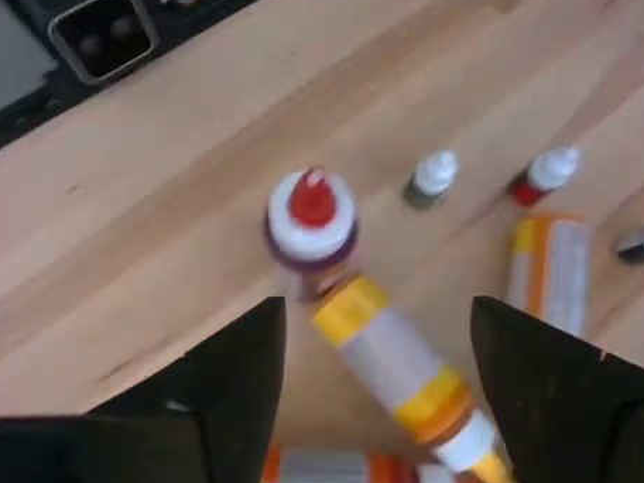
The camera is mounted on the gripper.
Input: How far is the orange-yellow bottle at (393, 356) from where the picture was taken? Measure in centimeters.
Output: Approximately 19.4 cm
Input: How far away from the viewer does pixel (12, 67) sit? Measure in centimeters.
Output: Approximately 25.6 cm
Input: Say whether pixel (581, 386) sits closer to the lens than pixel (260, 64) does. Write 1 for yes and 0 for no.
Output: 1
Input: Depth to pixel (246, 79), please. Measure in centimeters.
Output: Approximately 26.3 cm
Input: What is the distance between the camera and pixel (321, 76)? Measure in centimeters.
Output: Approximately 26.5 cm
